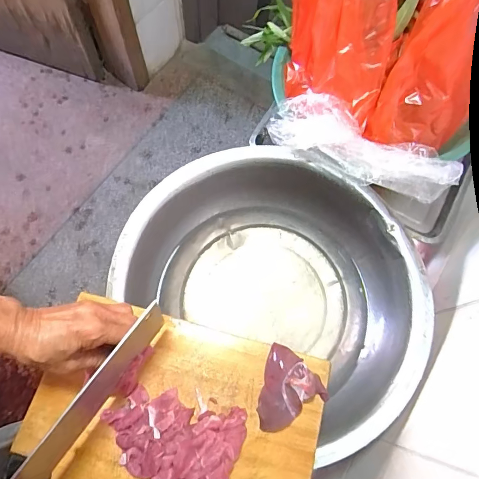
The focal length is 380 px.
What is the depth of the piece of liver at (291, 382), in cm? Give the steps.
Endpoints: (274, 342), (274, 432)
Physical span ≈ 10.4 cm
Span in the image = 432 - 342 = 90 px
Depth = focal length × physical span / span in the image = 380 × 10.4 / 90 = 43.9 cm
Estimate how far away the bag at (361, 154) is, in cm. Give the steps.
Endpoints: (278, 105), (456, 185)
Physical span ≈ 29.3 cm
Span in the image = √((456 - 278)² + (185 - 105)²) = 195 px
Depth = focal length × physical span / span in the image = 380 × 29.3 / 195 = 57.1 cm
